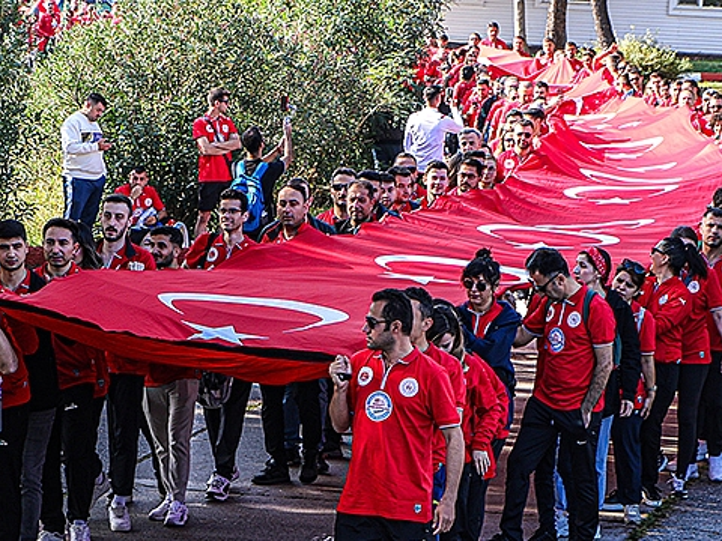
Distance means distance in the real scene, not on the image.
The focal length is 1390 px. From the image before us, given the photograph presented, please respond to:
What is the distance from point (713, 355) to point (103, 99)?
24.5 feet

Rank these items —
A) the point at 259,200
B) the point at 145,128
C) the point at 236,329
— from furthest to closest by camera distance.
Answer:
the point at 145,128 > the point at 259,200 > the point at 236,329

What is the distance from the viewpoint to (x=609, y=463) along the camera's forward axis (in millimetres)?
11101

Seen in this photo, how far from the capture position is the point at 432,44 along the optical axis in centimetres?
2809

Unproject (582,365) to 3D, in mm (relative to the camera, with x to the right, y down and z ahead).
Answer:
(1380, 594, 8700)

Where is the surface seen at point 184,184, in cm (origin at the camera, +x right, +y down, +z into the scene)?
(-221, -108, 1730)

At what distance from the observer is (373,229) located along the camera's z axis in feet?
38.3

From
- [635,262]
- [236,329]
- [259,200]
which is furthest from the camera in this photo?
[259,200]

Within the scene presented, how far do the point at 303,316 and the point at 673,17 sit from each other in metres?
38.5

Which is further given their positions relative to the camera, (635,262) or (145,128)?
(145,128)

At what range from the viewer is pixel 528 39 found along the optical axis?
44895 mm

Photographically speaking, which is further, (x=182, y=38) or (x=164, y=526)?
(x=182, y=38)

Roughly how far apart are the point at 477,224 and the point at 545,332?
4.07 m

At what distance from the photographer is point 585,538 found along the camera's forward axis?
8.79 m

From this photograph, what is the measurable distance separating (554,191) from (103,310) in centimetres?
804

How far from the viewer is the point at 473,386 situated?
789cm

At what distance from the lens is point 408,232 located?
11.9 meters

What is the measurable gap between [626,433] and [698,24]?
121 ft

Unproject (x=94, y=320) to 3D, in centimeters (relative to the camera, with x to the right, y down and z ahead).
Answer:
(-150, 28, 776)

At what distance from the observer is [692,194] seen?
14.8 m

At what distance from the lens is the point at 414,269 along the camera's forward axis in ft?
34.1

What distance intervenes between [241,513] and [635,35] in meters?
37.4

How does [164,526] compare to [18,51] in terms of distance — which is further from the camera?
[18,51]
